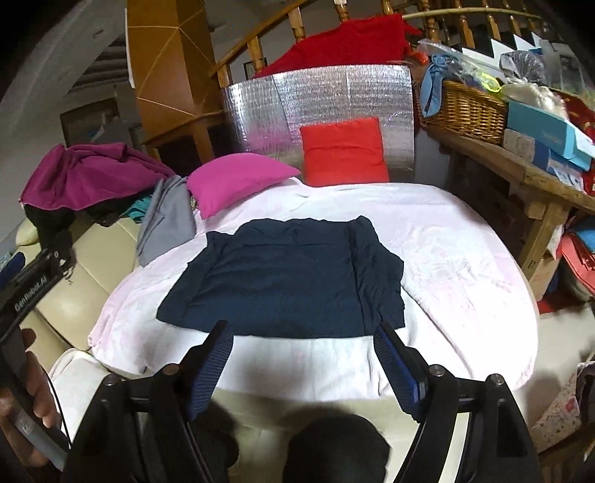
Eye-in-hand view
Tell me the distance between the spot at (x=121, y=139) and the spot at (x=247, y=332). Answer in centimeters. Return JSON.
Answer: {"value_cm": 364}
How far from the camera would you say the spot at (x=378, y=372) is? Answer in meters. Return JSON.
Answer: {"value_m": 0.32}
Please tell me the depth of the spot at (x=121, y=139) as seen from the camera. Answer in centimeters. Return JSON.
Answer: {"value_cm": 221}
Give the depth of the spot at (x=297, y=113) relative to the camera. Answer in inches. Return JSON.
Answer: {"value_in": 39}
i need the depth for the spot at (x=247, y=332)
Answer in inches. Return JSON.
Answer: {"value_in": 16}
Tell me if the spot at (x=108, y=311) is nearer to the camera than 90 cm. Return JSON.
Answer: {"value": true}
